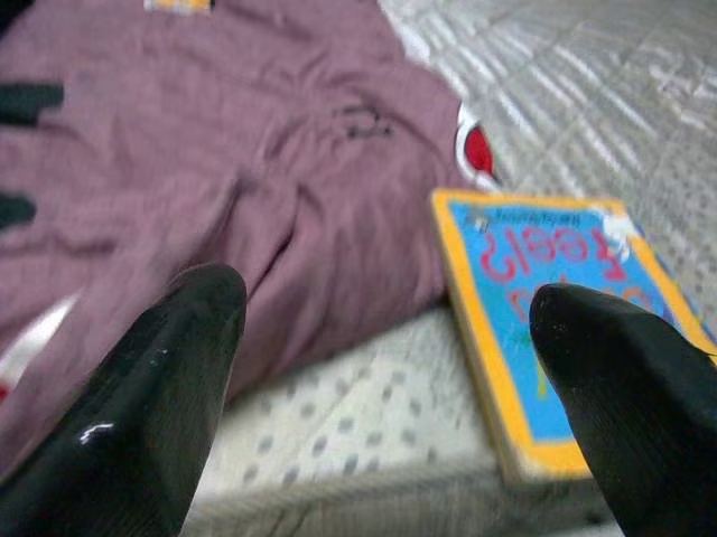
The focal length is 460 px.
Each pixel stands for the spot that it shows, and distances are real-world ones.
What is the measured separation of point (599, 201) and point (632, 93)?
1.036 feet

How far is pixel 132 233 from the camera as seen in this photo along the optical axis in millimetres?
265

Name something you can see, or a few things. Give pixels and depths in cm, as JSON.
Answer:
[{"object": "book", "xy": [506, 324], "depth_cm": 25.4}]

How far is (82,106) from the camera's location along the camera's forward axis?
1.198 feet

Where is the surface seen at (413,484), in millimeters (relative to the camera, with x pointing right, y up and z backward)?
(24, -103, -215)

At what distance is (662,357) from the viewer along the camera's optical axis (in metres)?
0.063

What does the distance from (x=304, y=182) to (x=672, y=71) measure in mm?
632

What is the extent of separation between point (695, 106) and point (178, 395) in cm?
68.7

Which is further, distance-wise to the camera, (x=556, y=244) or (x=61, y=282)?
(x=556, y=244)

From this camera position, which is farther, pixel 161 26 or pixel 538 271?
pixel 161 26

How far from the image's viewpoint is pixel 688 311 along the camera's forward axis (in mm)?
291

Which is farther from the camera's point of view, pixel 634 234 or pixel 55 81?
pixel 55 81

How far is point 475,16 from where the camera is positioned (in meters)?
0.688

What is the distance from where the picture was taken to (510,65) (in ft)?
1.877

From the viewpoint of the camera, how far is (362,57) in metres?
0.446

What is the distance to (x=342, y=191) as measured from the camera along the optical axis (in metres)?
0.258

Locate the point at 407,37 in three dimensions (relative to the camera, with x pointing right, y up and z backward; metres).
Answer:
(0.059, 0.309, -0.598)

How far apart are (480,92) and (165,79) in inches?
12.99
